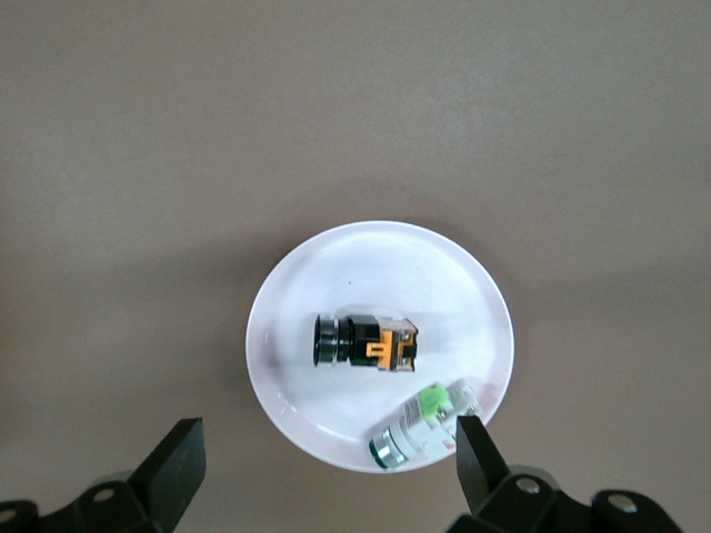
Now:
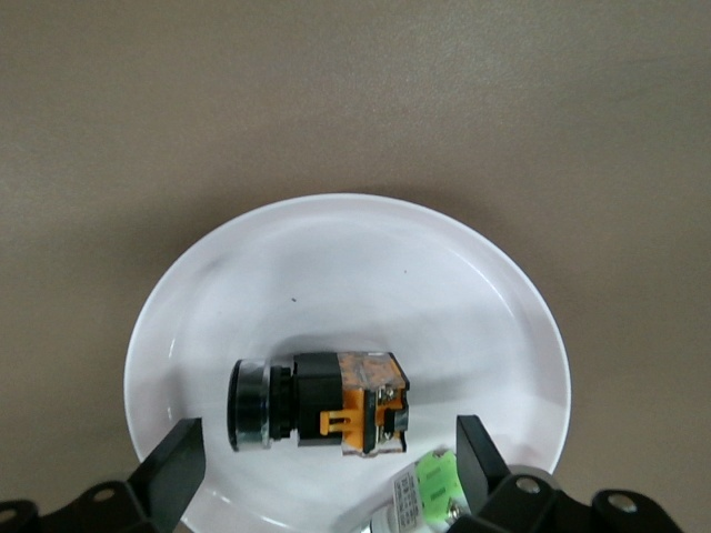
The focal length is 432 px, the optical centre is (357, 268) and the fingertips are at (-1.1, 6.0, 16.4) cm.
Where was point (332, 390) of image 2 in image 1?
[374, 332]
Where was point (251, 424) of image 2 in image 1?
[327, 350]
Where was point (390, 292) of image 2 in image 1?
[408, 280]
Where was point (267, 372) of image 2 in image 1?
[336, 322]
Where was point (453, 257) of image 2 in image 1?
[447, 261]
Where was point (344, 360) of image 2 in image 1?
[379, 319]
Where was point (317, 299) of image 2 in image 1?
[363, 283]
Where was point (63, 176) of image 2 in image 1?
[213, 214]
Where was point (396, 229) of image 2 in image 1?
[413, 243]
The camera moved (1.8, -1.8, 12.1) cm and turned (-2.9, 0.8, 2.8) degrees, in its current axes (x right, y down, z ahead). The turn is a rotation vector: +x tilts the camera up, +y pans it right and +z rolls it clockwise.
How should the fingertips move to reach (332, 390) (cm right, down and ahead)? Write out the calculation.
In image 1: (374, 332)
Lens distortion: small
Without the rotation = (374, 332) rotated by (2.9, -0.8, -2.8) degrees = (370, 309)
Shift in y = 309 − 390 = -81 px
Pixels from centre = 309 − 268 = 41 px
Depth = (focal length × move down − pixels from centre × move ahead) ÷ shift = (432 × (-1.8) − 41 × 12.1) ÷ (-81) = (-777.6 − 496.1) ÷ (-81) = -1273.7 ÷ (-81) = 15.7 cm
Right of the camera = (x − centre x) × depth ÷ focal length = (332 − 357) × 15.7 ÷ 432 = -0.9 cm
Down from the camera = (y − centre y) × depth ÷ focal length = (390 − 268) × 15.7 ÷ 432 = 4.4 cm
Offset = (right, down, depth) − fingertips = (-0.9, 4.4, 15.7) − (-1.1, 6.0, 16.4) = (0.2, -1.6, -0.7) cm
Between the fingers? maybe
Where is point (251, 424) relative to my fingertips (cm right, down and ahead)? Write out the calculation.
In image 1: (327, 350)
Lens distortion: small
Without the rotation = (327, 350) rotated by (2.9, -0.8, -2.8) degrees = (325, 329)
Shift in y = 329 − 424 = -95 px
Pixels from centre = 329 − 268 = 61 px
Depth = (focal length × move down − pixels from centre × move ahead) ÷ shift = (432 × (-1.8) − 61 × 12.1) ÷ (-95) = (-777.6 − 738.1) ÷ (-95) = -1515.7 ÷ (-95) = 16.0 cm
Right of the camera = (x − centre x) × depth ÷ focal length = (251 − 357) × 16.0 ÷ 432 = -3.9 cm
Down from the camera = (y − centre y) × depth ÷ focal length = (424 − 268) × 16.0 ÷ 432 = 5.8 cm
Offset = (right, down, depth) − fingertips = (-3.9, 5.8, 16.0) − (-1.1, 6.0, 16.4) = (-2.8, -0.2, -0.4) cm
Between the fingers? maybe
